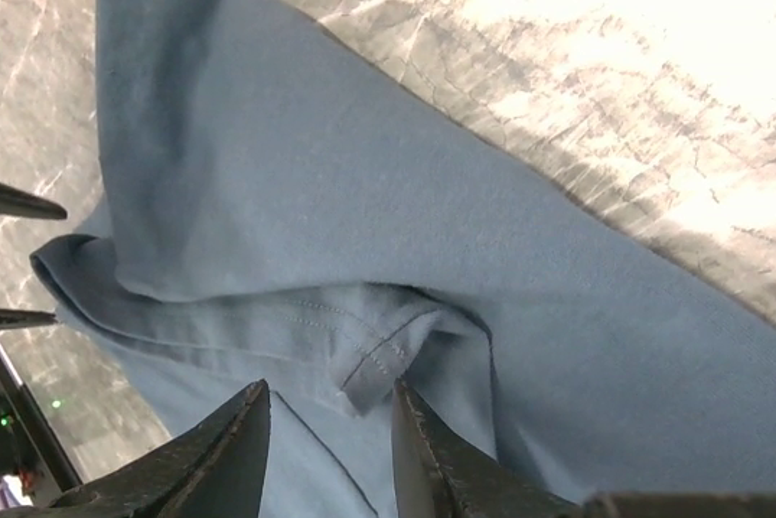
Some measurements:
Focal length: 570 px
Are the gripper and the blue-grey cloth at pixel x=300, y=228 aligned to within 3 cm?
yep
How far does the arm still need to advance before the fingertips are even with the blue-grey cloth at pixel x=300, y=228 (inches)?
2.2
